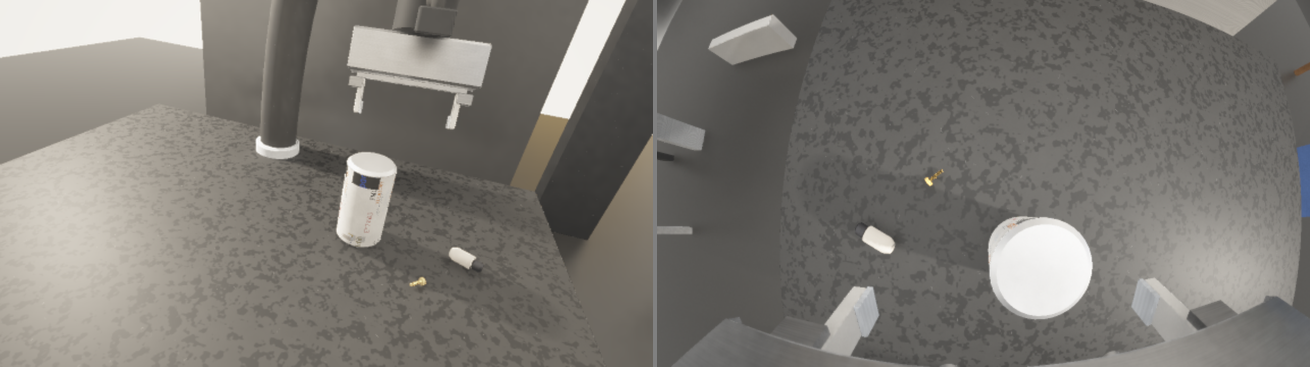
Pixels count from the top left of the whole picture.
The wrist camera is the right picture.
sideways move needed to align with the plug at x=874, y=238 in cm? Just the number. Count right as positive.
=> -12.1
Would the jaws have to travel up or down in the wrist-cam image to be aimed directly at the bolt at x=934, y=176?
=> up
Along the approach direction, how far must the gripper still advance to reach the bolt at x=934, y=176 in cm? Just the number.
=> 19.4
How far is the bolt at x=934, y=176 laterally from where the fingertips are in cm? Just the number. Count right as positive.
=> -6.1
What is the forward (approach-axis) distance from the jaw tips to the plug at x=874, y=238 in cm? Just the number.
=> 16.3
